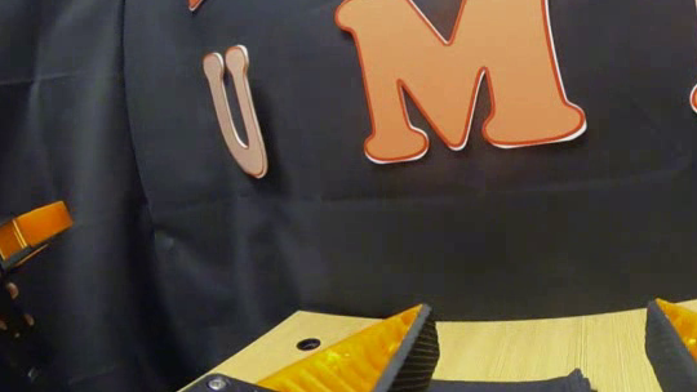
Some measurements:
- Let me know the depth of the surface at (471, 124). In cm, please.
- The range from the camera to the surface at (471, 124) is 56.6 cm.
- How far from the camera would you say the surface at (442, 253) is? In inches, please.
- Measured from the camera, the surface at (442, 253) is 27.6 in away.
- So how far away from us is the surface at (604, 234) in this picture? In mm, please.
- In this image, the depth of the surface at (604, 234) is roughly 540 mm.
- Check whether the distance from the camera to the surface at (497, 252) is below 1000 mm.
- yes
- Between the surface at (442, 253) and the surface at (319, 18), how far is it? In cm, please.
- Going straight from the surface at (319, 18) to the surface at (442, 253) covers 49.2 cm.
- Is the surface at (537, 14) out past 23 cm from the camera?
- yes
